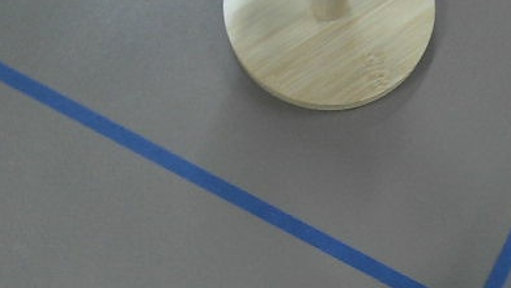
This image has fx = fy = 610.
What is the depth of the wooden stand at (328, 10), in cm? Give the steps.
Real span ≈ 12.6 cm
Opposite edges: (224, 10), (434, 10)
Apparent span = 434 - 224 = 210 px
Distance from the camera = focal length * real span / apparent span = 610 * 12.6 / 210 = 36.6 cm
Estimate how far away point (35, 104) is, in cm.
35.8
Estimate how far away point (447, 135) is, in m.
0.366
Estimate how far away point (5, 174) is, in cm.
35.0
